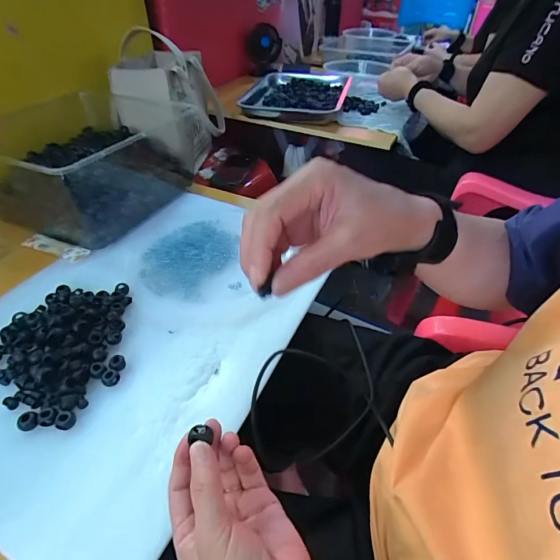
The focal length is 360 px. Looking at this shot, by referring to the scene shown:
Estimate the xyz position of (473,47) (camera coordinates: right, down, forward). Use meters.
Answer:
(0.812, -0.975, 1.490)

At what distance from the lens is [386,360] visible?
469mm

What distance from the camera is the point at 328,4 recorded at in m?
1.46

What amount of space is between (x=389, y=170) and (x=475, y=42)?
1.06 m

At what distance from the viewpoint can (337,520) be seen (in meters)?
0.39

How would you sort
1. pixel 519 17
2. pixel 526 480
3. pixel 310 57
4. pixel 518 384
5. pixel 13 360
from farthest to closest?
1. pixel 310 57
2. pixel 519 17
3. pixel 13 360
4. pixel 518 384
5. pixel 526 480

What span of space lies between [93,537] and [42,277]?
0.36 metres

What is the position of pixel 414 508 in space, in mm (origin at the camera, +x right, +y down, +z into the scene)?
(109, 184, 287)

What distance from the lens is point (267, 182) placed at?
88.9 cm

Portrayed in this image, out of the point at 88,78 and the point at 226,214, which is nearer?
the point at 226,214

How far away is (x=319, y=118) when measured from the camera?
87.5 centimetres

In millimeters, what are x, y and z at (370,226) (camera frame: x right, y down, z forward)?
(59, -35, 233)

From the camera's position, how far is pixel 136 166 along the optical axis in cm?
68.6

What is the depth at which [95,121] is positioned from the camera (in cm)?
81.9

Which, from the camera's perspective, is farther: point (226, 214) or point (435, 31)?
point (435, 31)

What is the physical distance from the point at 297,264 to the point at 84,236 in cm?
48.5

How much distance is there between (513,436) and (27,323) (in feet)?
1.67

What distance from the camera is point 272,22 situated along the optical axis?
1.27 meters

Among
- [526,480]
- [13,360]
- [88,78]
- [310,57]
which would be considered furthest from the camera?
[310,57]

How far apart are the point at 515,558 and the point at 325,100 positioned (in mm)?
1012

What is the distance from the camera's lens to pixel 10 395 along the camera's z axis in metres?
0.39

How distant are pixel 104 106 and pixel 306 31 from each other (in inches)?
43.20
